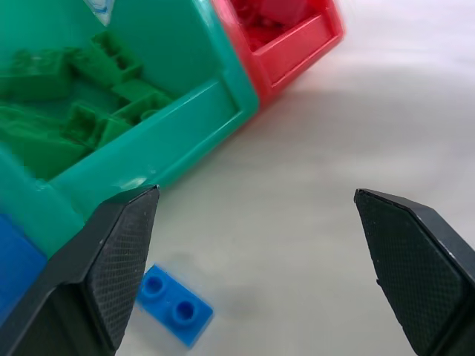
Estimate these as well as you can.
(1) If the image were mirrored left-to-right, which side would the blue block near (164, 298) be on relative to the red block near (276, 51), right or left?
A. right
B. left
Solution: A
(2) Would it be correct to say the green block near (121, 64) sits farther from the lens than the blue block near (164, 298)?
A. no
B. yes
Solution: B
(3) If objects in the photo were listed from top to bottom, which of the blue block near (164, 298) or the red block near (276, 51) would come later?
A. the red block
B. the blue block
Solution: B
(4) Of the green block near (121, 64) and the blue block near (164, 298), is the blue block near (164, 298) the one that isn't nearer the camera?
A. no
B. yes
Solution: A
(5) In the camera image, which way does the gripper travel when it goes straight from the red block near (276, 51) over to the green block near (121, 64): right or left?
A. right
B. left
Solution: B
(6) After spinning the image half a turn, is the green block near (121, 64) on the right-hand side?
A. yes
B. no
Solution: A
